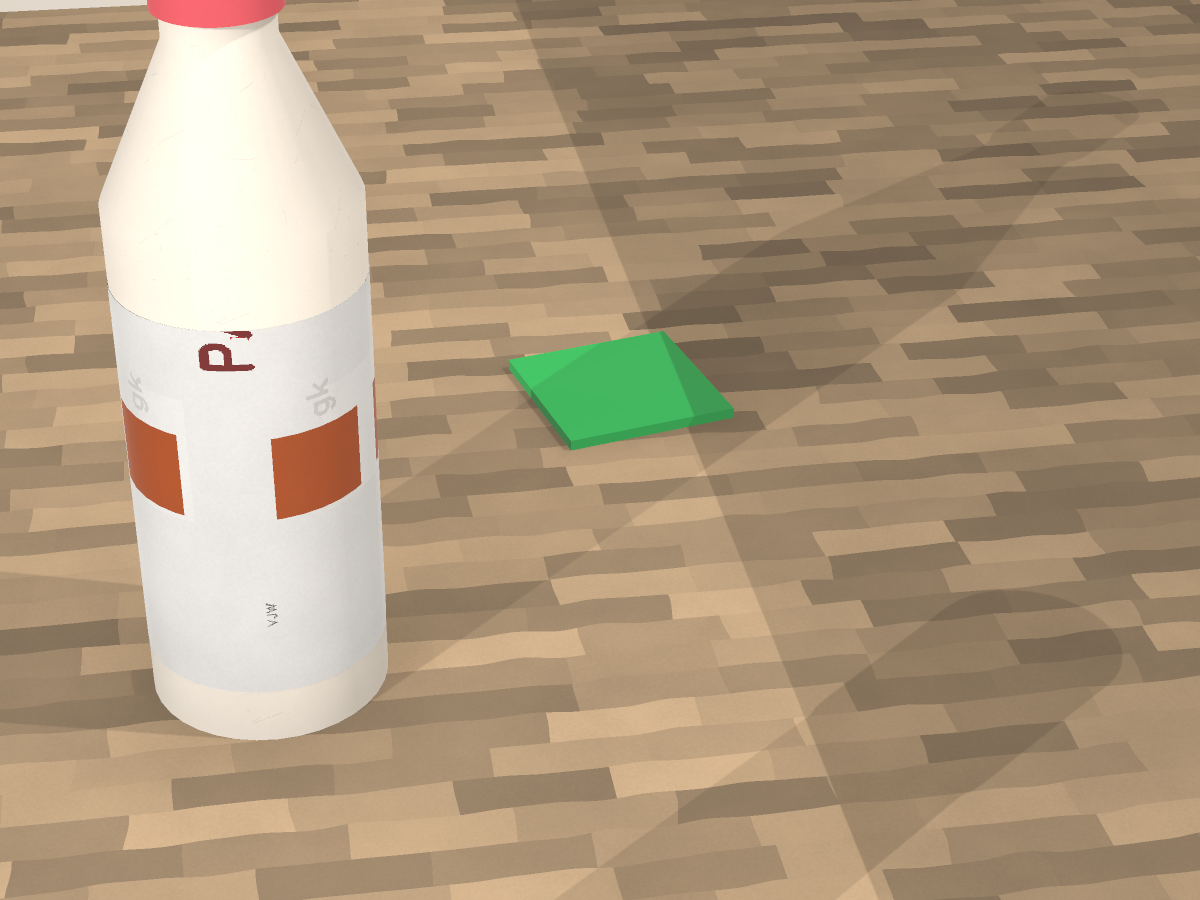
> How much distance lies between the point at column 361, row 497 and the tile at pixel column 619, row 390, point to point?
0.177 m
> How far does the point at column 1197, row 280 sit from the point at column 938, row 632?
0.242 m
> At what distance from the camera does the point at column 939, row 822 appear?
0.531 m
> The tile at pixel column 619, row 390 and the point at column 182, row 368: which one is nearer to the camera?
the point at column 182, row 368
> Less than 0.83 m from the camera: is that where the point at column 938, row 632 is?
yes
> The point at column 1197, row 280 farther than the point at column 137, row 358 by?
0.270 m
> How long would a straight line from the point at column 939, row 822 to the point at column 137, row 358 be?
0.218 m
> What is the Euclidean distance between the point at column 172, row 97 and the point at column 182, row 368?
0.061 m
